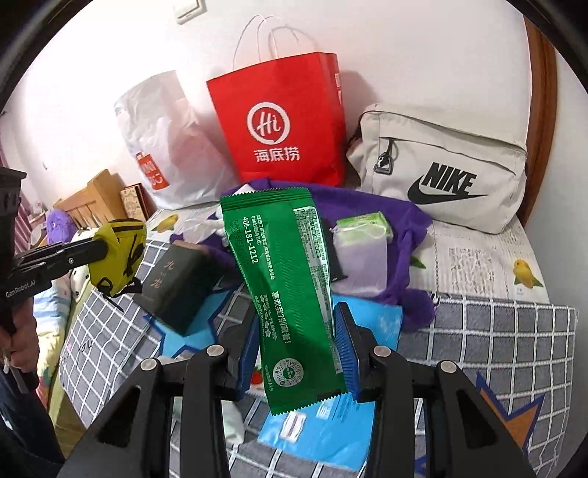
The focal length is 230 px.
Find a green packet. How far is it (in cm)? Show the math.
Location: (274, 233)
Opposite edges: (254, 304), (329, 285)
Apparent size = √((329 − 254)² + (304 − 285)²) = 77 px
Real size ≈ 4.0 cm
Depth = focal length × real size / apparent size = 230 × 4.0 / 77 = 11.9 cm
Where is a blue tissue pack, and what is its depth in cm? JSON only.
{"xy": [331, 432], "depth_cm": 12.8}
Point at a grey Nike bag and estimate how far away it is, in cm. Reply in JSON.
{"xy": [445, 161], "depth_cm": 28.1}
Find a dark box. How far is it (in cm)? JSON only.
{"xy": [186, 273], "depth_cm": 27.2}
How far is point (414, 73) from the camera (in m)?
0.307
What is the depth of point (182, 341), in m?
0.264
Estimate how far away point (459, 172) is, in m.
0.276
